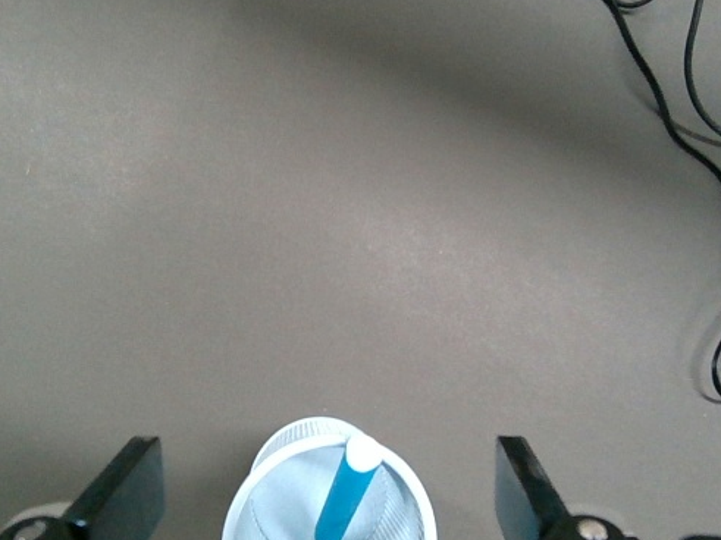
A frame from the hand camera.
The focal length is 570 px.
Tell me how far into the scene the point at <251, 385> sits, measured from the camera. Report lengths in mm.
About 336mm
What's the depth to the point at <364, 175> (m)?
About 0.364m
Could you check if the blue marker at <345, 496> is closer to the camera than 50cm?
Yes
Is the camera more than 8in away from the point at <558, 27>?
Yes
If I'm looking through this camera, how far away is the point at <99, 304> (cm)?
About 33.5cm
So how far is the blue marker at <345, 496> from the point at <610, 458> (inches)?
About 7.7in
